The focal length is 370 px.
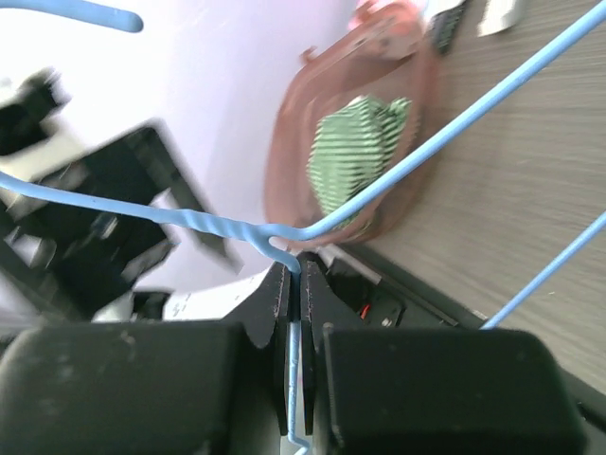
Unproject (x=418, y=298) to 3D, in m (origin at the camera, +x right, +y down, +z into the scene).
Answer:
(0.155, 0.097, 0.504)

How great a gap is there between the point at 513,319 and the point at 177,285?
2.109 ft

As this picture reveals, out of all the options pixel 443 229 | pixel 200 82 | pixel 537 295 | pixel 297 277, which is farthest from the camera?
pixel 200 82

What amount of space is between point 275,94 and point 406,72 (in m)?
0.294

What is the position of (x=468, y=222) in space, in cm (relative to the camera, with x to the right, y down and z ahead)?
(20.0, -0.6, 45.1)

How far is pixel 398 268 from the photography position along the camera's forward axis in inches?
21.53

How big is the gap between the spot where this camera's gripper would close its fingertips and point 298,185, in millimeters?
657

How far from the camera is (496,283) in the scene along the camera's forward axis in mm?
404

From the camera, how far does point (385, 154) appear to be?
488mm

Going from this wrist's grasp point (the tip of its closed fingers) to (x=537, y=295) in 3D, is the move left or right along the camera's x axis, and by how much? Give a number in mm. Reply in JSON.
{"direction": "right", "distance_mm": 234}

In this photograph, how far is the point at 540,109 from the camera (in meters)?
0.395

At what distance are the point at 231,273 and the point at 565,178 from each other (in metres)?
0.656

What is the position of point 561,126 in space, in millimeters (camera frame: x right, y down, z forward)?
(262, -102, 372)

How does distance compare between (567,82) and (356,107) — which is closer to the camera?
(567,82)

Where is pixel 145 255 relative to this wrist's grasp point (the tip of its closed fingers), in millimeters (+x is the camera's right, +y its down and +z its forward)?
(-121, 4, 137)

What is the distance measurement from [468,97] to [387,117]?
0.106 metres

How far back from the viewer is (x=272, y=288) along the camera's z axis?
0.369ft

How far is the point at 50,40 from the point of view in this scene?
594mm

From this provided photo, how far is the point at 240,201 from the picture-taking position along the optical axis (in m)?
0.808

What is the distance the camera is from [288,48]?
2.484ft

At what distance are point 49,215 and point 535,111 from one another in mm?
466

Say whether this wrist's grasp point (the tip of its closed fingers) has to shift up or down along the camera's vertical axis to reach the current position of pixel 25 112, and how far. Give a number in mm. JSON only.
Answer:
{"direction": "up", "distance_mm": 88}

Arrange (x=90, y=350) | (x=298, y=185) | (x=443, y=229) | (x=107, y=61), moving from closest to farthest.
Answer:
(x=90, y=350), (x=443, y=229), (x=107, y=61), (x=298, y=185)

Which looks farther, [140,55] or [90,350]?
[140,55]

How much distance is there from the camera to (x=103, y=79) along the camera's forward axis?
0.639 meters

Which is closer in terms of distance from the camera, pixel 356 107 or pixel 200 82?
pixel 356 107

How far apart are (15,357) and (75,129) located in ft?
2.426
